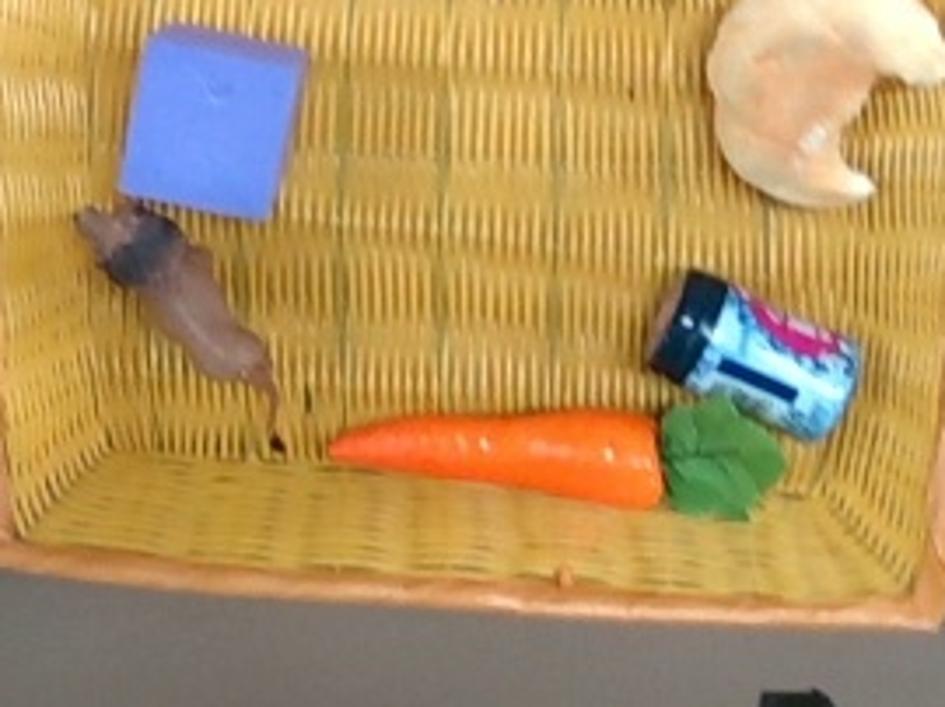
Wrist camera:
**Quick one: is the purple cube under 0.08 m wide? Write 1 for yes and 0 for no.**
1

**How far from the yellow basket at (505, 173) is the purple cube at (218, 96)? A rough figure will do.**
around 0.13 m

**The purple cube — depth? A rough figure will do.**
around 0.52 m

